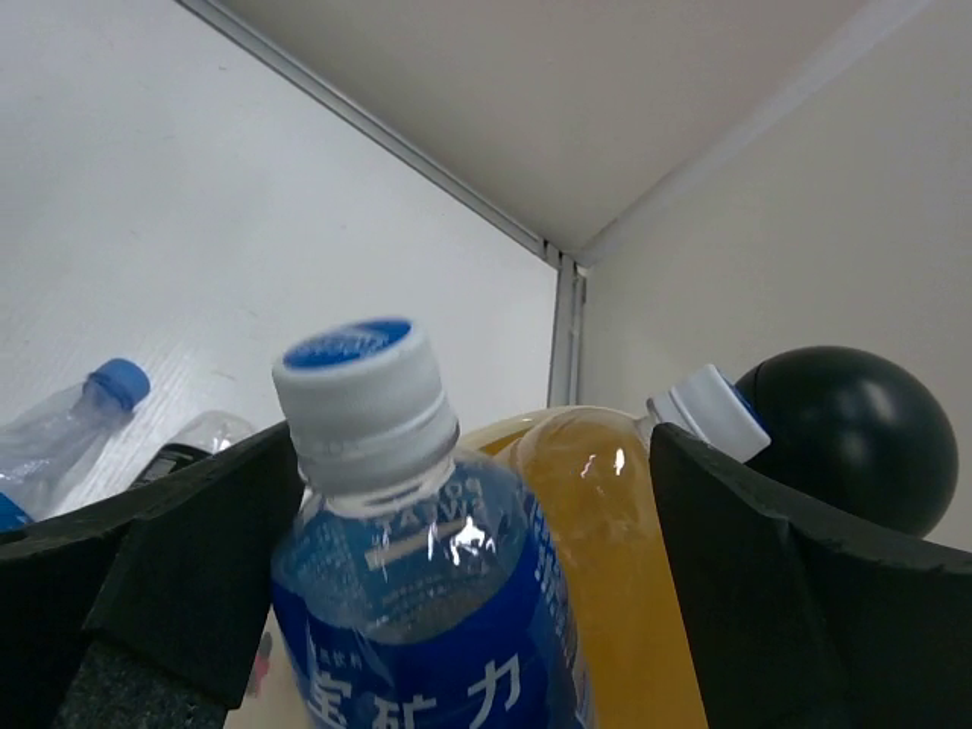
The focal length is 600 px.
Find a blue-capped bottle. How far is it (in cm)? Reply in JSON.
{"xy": [422, 606], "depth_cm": 10.0}
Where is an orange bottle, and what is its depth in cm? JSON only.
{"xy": [582, 459], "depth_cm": 19.0}
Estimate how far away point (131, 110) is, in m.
0.513
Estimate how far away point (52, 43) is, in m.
0.496
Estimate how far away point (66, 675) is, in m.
0.069
